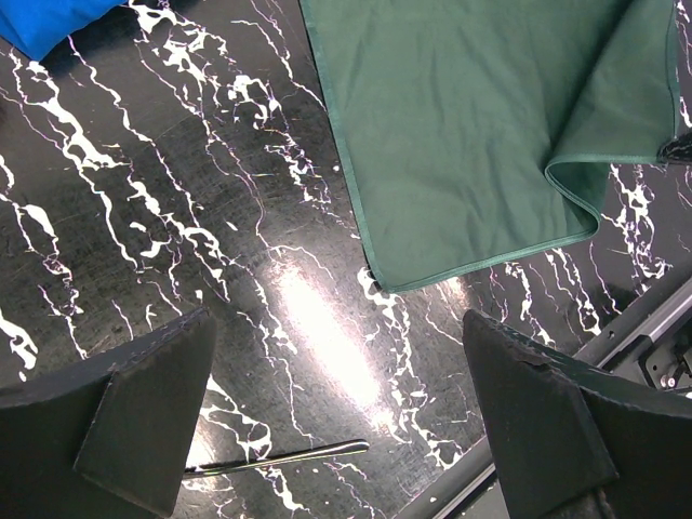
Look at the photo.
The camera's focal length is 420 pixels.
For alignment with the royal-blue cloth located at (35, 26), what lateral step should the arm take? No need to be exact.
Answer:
About 21cm to the left.
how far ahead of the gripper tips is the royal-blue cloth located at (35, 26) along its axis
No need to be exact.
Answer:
Roughly 21cm.
